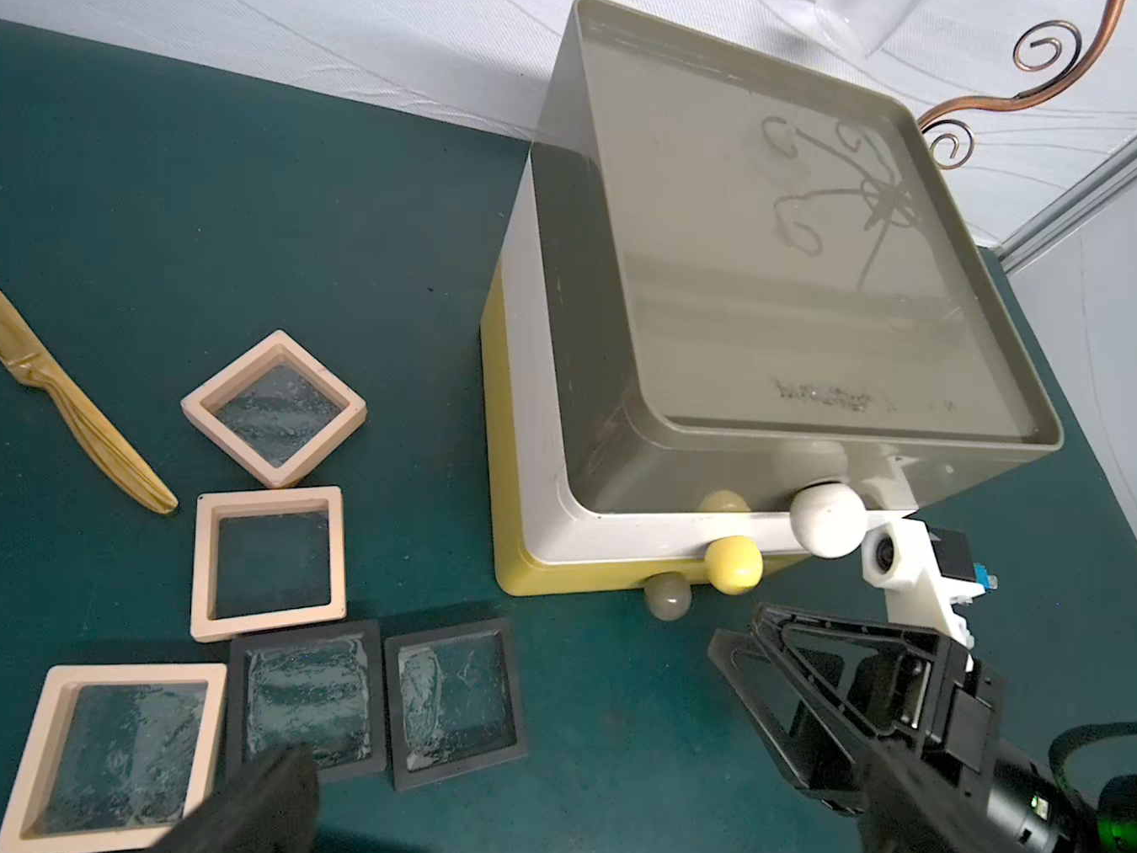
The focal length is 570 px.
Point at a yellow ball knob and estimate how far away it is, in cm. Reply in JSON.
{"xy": [733, 552], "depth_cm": 28.4}
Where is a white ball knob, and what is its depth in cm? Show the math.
Position in the image: (828, 507)
Edge pixels: (792, 526), (867, 515)
Apparent span = √((867 − 792)² + (526 − 515)²) = 76 px
Real span ≈ 2.9 cm
Depth = focal length × real span / apparent span = 570 × 2.9 / 76 = 21.8 cm
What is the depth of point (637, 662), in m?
0.354
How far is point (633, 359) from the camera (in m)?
0.177
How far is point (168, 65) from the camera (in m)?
0.419
